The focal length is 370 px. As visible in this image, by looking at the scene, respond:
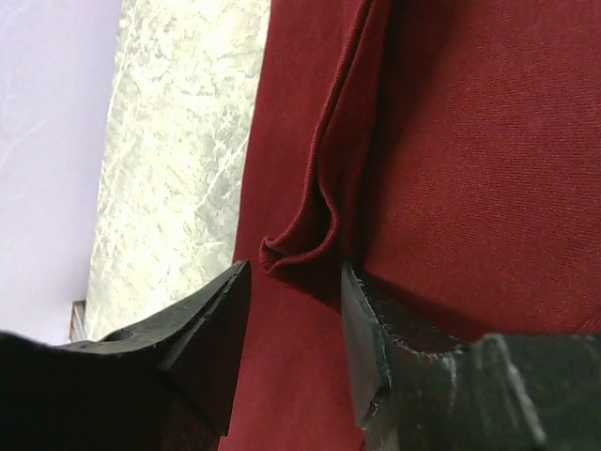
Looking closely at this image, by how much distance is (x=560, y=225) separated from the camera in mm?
89

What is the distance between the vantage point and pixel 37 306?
1.822ft

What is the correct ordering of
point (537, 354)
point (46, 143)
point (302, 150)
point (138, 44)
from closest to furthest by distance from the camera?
1. point (537, 354)
2. point (302, 150)
3. point (138, 44)
4. point (46, 143)

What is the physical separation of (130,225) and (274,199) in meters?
0.258

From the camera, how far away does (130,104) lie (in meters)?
0.361

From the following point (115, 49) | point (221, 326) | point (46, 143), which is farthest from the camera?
point (46, 143)

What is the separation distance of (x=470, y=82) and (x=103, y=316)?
19.46 inches

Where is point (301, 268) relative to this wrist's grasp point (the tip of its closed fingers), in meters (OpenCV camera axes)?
(0.003, -0.002, -0.011)

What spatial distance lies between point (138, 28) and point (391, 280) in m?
0.348

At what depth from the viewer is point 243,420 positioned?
0.199m

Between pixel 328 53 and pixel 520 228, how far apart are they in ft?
0.321

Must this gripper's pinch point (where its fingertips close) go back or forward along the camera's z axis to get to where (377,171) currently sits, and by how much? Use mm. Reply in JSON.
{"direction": "back", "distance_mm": 19}

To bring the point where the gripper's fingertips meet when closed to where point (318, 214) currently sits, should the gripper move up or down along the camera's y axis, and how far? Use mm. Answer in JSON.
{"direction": "up", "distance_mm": 22}

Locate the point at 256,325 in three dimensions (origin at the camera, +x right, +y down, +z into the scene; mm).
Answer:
(-26, 52, 187)

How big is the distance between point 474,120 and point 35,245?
582 mm

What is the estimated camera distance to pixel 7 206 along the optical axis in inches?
17.89

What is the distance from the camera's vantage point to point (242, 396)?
0.200 meters

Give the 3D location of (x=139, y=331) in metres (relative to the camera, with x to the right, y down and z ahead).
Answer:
(-0.036, 0.023, 0.079)

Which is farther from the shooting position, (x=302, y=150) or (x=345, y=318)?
(x=302, y=150)

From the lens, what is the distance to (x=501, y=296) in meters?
0.102

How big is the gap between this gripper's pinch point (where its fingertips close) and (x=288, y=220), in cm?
2.6

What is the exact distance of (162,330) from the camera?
79mm

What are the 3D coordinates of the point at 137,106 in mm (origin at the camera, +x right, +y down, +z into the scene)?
(-161, -110, 346)

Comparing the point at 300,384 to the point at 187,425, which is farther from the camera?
the point at 300,384

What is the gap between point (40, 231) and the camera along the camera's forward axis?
0.494 m

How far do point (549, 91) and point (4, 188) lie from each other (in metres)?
0.554
